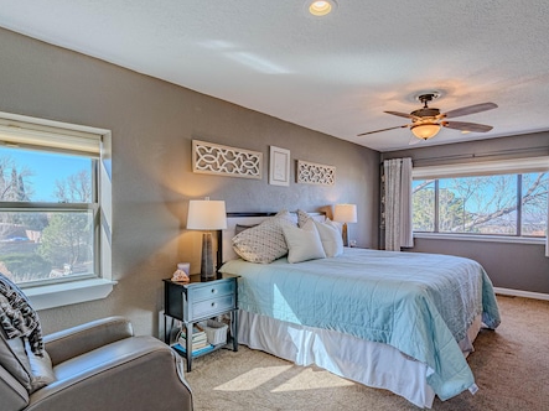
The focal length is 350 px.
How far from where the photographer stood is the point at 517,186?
5.03 metres

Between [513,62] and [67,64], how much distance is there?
3.19 metres

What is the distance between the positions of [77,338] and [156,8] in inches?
73.3

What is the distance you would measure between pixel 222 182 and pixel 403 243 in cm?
359

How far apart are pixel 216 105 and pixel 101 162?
49.1 inches

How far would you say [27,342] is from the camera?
5.18ft

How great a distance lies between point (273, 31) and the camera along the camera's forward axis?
2201 millimetres

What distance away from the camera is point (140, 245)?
2896mm

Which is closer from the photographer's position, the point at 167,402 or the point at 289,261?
the point at 167,402

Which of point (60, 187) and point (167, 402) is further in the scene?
point (60, 187)

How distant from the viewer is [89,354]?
1817 mm

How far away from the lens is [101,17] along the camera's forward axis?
6.94 feet

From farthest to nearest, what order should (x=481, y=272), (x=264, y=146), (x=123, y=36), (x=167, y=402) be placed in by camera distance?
(x=264, y=146) → (x=481, y=272) → (x=123, y=36) → (x=167, y=402)

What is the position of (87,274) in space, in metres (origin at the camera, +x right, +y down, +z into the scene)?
(-1.44, 0.54, 2.75)

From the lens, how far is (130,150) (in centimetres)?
285

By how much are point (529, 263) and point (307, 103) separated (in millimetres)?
3914

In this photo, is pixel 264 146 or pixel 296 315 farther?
pixel 264 146

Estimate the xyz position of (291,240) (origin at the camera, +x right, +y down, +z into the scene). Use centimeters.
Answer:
(17, 34, 329)

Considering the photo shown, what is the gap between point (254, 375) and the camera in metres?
2.58

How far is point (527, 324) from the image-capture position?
3.60 metres

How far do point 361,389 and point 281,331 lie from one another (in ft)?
2.59

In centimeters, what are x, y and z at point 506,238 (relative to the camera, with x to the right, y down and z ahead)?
(343, 49, 497)

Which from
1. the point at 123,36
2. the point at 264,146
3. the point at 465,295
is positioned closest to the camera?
the point at 123,36
